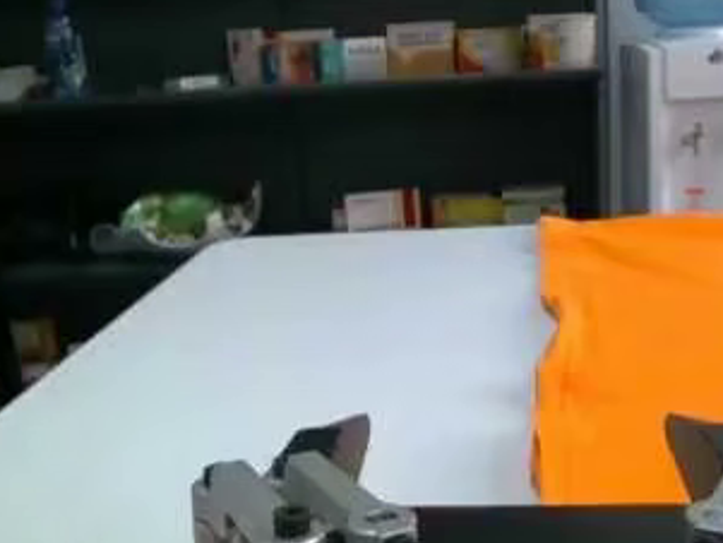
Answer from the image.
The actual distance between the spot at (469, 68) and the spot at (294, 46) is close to 0.42 m.
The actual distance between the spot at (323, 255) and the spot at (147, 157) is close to 1.54 m.
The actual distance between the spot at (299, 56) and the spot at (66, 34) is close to 0.50 m.
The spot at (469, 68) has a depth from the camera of 1.78 m.
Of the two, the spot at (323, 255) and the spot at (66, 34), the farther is the spot at (66, 34).
